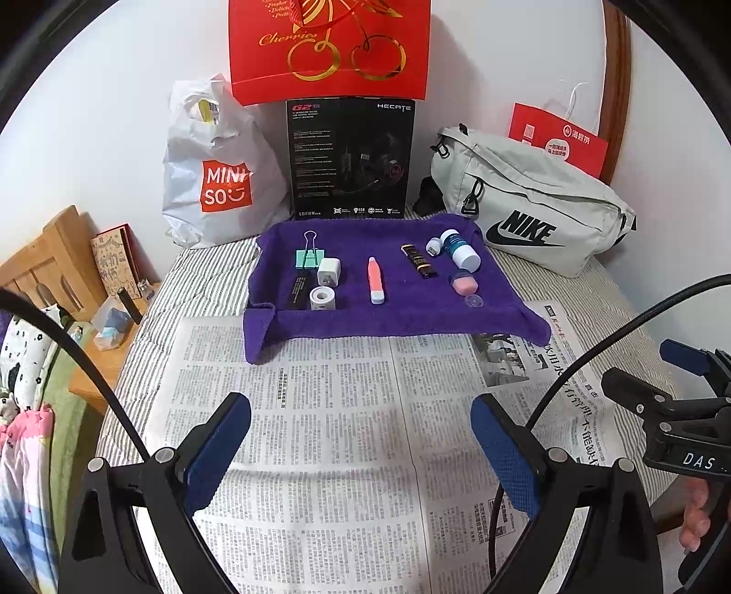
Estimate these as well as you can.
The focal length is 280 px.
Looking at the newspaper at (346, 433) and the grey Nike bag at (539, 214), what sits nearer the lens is the newspaper.
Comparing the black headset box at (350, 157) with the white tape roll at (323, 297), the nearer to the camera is the white tape roll.
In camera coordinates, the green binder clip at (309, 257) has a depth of 39.3 cm.
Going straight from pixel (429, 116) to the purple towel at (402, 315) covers 43.9 cm.
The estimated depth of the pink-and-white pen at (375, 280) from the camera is 36.3 cm.
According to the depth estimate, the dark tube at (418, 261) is 39.8 cm from the camera.
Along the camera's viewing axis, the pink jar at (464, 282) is 35.7 cm out.
